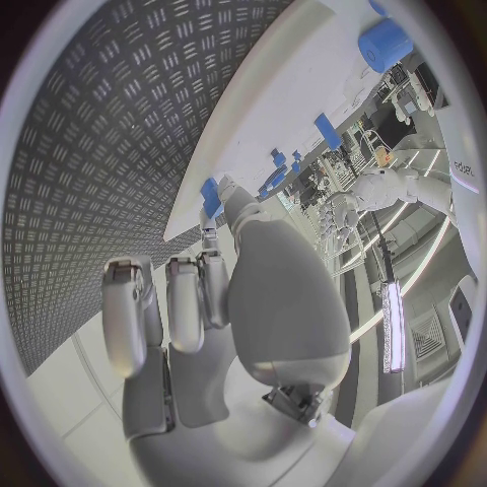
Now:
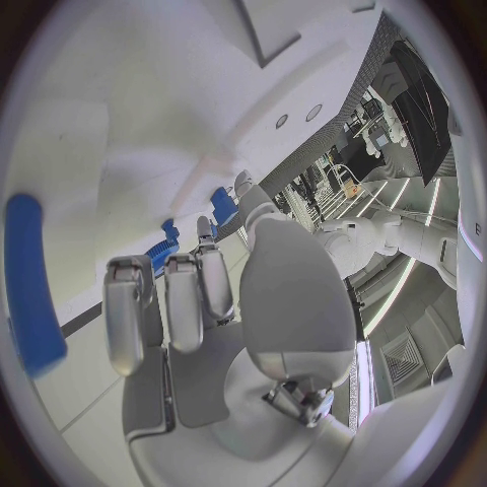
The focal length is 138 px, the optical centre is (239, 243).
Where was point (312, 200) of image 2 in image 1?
[348, 161]
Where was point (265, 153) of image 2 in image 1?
[334, 122]
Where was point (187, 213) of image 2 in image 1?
[301, 148]
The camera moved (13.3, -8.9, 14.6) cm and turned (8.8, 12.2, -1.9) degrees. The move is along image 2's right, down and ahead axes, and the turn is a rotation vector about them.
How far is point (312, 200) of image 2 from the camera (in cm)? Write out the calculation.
In image 1: (348, 161)
Lens distortion: too large to triangulate
Depth by eye ≈ 66.3 cm
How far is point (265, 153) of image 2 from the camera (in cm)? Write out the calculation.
In image 1: (334, 122)
Lens distortion: too large to triangulate
Depth by eye ≈ 13.9 cm
